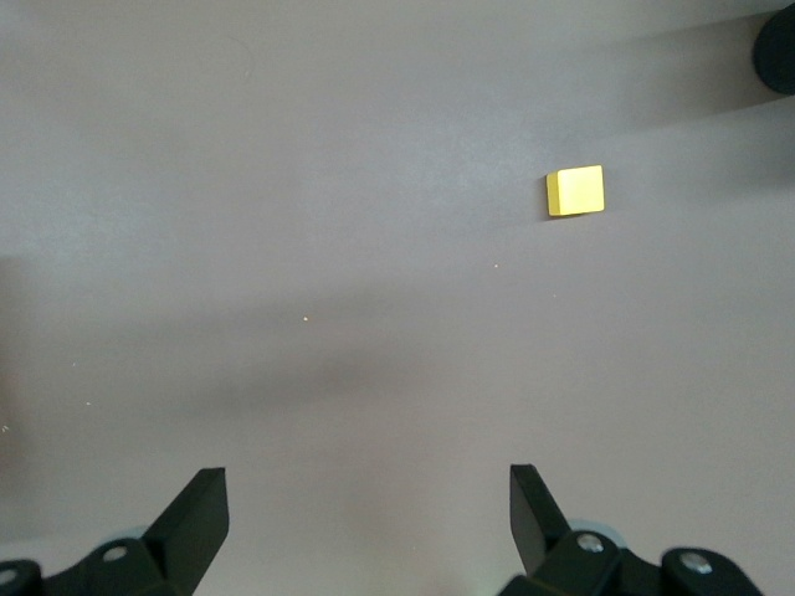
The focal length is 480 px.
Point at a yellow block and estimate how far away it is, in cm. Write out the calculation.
Position in the image: (575, 191)
Endpoints: (548, 194), (602, 187)
Size in pixels = √((602 - 548)² + (194 - 187)²) = 54 px
Actual size ≈ 5.9 cm
Depth = focal length × actual size / size in pixels = 480 × 5.9 / 54 = 52.4 cm
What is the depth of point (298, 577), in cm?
66.8
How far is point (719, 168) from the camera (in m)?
0.569
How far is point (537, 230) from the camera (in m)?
0.586
